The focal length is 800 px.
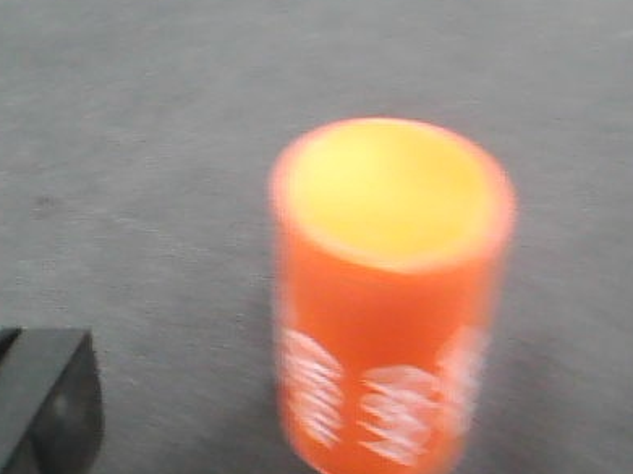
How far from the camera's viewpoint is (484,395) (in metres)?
0.21

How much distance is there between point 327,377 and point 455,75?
6.70 inches

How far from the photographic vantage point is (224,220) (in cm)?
24.9

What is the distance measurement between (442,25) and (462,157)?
172mm

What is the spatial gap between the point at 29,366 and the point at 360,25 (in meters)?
0.25

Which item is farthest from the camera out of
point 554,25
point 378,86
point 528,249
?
point 554,25

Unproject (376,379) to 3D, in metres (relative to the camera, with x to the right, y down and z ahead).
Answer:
(0.013, 0.029, 0.168)

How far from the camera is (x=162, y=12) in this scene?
0.33m

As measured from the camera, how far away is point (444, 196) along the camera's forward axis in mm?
166

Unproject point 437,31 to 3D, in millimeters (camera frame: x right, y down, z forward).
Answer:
(51, -86, 327)

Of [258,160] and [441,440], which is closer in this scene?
[441,440]

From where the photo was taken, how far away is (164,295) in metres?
0.23

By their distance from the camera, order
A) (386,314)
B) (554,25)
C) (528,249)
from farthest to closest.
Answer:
(554,25)
(528,249)
(386,314)

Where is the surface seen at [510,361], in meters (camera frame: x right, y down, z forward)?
(0.053, 0.034, 0.219)

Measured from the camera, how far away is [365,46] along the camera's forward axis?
1.046 feet

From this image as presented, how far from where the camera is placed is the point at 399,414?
17.6 cm

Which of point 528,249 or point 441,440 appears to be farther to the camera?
point 528,249

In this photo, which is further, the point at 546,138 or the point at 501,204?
the point at 546,138

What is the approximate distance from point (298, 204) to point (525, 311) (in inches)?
3.97

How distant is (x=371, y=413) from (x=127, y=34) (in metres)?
0.20

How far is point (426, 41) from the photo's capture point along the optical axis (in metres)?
0.32

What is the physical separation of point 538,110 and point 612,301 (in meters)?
0.09

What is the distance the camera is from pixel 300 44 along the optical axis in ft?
1.04
